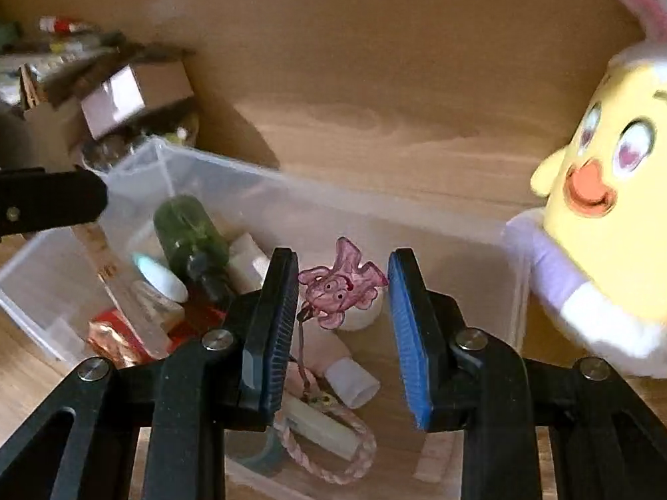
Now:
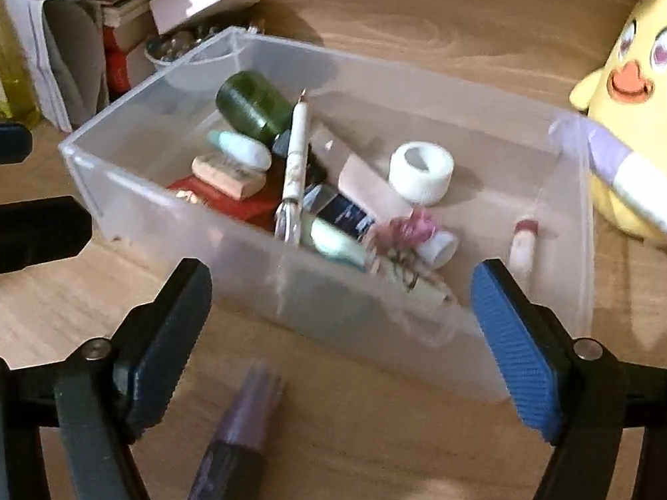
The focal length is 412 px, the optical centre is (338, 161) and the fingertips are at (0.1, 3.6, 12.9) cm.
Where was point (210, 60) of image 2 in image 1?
[139, 169]
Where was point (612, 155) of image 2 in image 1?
[560, 286]
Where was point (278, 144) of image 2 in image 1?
[195, 269]
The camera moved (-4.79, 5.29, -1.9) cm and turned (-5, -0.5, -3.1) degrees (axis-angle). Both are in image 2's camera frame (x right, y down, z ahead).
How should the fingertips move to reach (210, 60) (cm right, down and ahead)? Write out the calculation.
In image 1: (139, 169)
Lens distortion: too large to triangulate
Depth ≈ 28.1 cm
Right of the camera ≈ -9.3 cm
Down from the camera ≈ -7.3 cm
From the fingertips = (right, down, depth) - fingertips = (-9.3, -7.3, 28.1) - (0.1, 3.6, 12.9) = (-9.4, -10.9, 15.2) cm
Between the fingers? no
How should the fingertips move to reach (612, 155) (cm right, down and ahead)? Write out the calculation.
In image 1: (560, 286)
Lens distortion: too large to triangulate
Depth ≈ 19.0 cm
Right of the camera ≈ 15.0 cm
Down from the camera ≈ -0.3 cm
From the fingertips = (right, down, depth) - fingertips = (15.0, -0.3, 19.0) - (0.1, 3.6, 12.9) = (14.9, -3.9, 6.1) cm
Between the fingers? no
